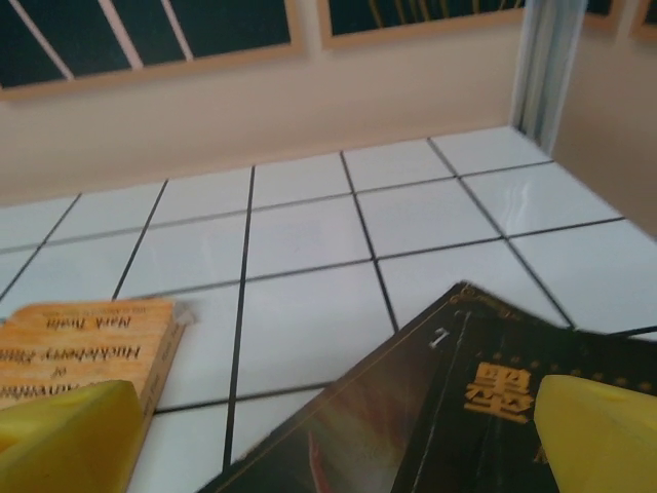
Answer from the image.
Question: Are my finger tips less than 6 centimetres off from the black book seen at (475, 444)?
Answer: No.

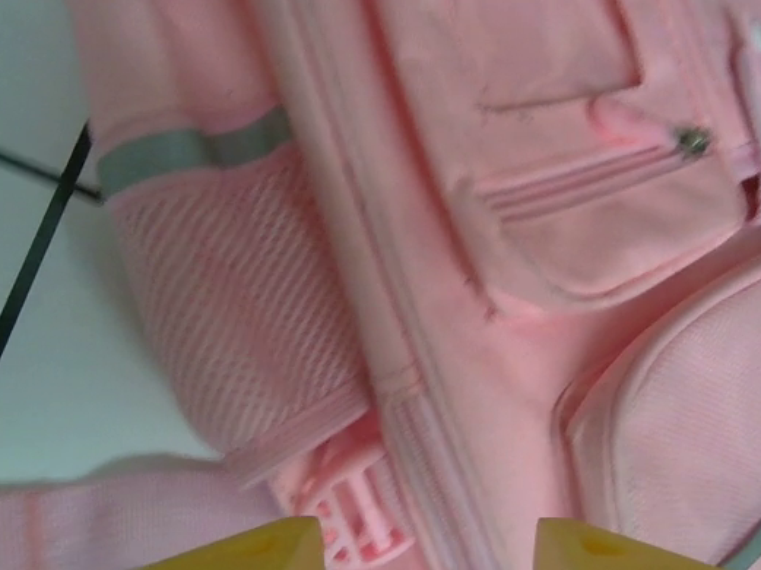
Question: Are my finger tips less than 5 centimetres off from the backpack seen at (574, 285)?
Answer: No.

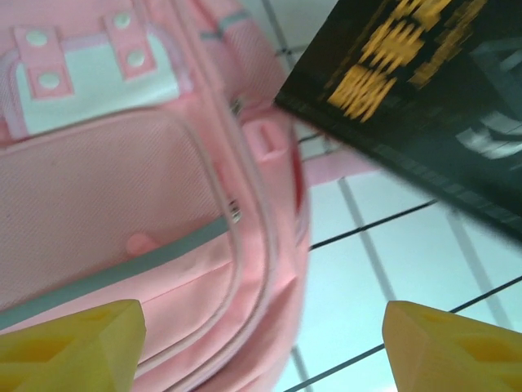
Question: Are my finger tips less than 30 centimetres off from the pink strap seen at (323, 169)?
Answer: Yes.

